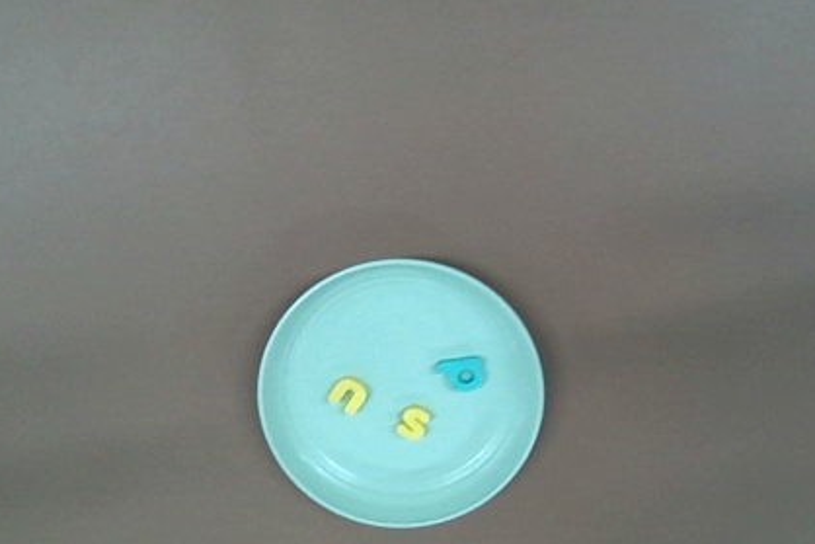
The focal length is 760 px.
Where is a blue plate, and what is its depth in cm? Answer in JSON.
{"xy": [400, 373], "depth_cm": 54.2}
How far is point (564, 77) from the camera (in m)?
0.495
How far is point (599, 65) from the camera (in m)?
0.493
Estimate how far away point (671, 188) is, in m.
0.513
